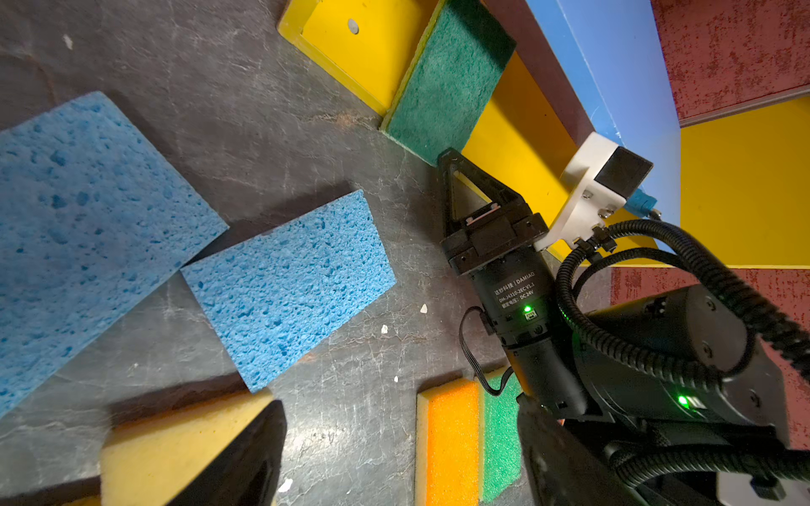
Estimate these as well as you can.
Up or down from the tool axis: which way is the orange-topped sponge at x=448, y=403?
Down.
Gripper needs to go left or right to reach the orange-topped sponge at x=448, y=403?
Right.
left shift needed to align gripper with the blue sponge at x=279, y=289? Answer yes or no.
Yes.
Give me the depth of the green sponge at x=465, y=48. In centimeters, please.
23.9 centimeters.
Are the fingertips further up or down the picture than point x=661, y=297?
Down.
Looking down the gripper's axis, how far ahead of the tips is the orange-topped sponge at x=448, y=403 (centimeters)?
11.4 centimeters.
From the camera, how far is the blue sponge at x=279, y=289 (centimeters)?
17.3 centimeters.
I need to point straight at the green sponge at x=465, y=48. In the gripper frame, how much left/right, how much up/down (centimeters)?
Right: 5.7 centimeters and up: 12.3 centimeters.
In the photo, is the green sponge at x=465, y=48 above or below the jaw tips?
Above.
